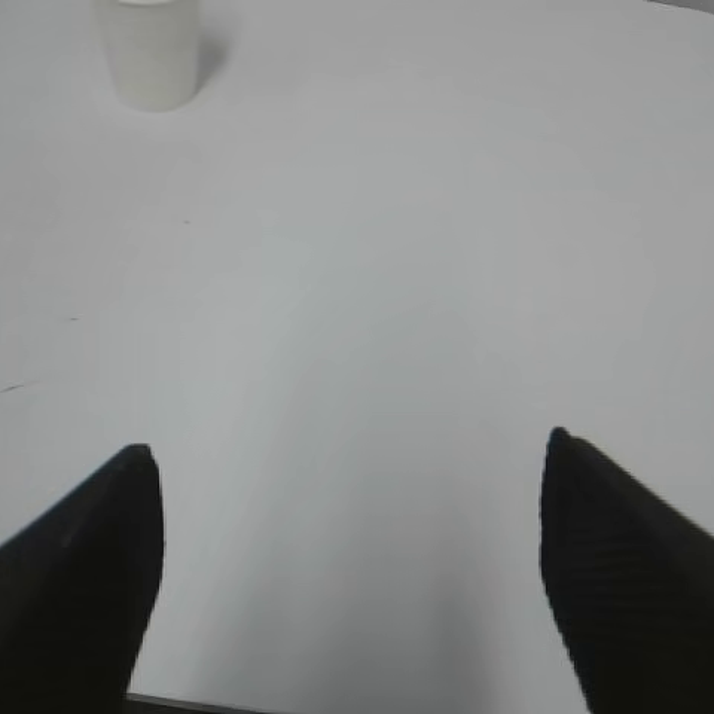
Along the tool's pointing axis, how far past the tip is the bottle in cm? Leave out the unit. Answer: 36.6
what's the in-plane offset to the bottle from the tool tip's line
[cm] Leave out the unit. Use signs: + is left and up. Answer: (11.1, 5.2)
